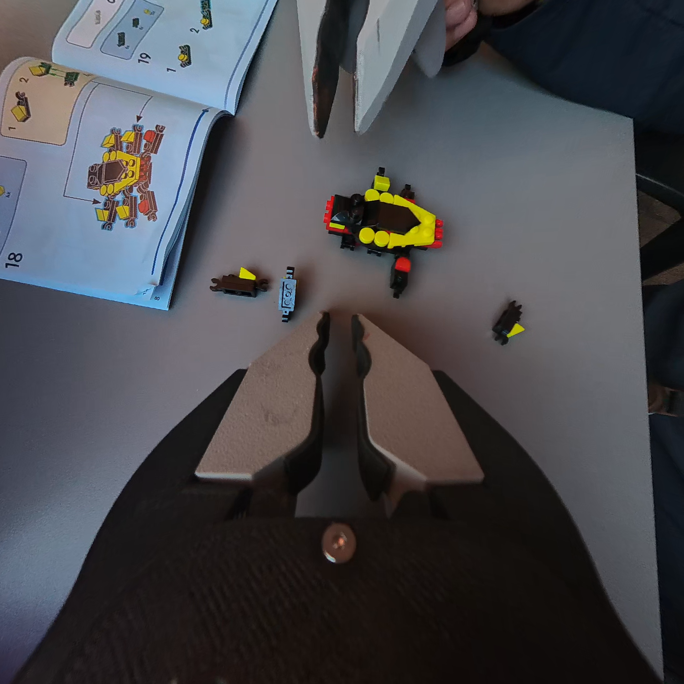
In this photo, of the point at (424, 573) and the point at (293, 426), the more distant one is the point at (293, 426).
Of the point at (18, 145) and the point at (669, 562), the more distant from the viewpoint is the point at (669, 562).
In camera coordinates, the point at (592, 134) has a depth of 8.6 in.
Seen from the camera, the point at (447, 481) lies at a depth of 2.5 in.
